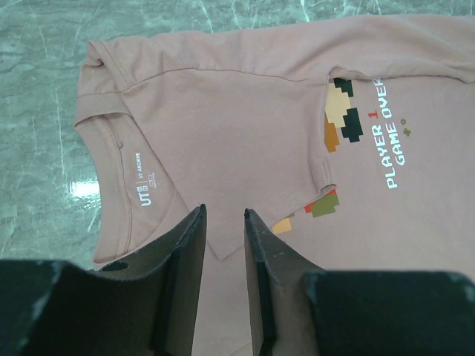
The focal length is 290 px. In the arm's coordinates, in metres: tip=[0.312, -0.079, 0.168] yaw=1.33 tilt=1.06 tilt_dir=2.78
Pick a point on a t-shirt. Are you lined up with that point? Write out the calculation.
T-shirt: at (330, 126)
Where the gripper would land if it went straight down: (198, 221)
Gap right in the picture ≈ 0.149 m
Gap up in the picture ≈ 0.114 m
Picture right, in the arm's axes = (cos(yaw), sin(yaw)) = (cos(1.33), sin(1.33)) = (0.238, 0.971)
Picture up, in the arm's axes = (-sin(yaw), cos(yaw)) = (-0.971, 0.238)
Move = gap right · picture right + gap up · picture up = 0.149 · (0.238, 0.971) + 0.114 · (-0.971, 0.238) = (-0.075, 0.172) m
Target = tip + move = (0.312, -0.079) + (-0.075, 0.172) = (0.237, 0.093) m
Distance to move = √((-0.075)² + 0.172²) = 0.188 m
Lined up (within 0.02 m)? 0.188 ≥ 0.02, so no
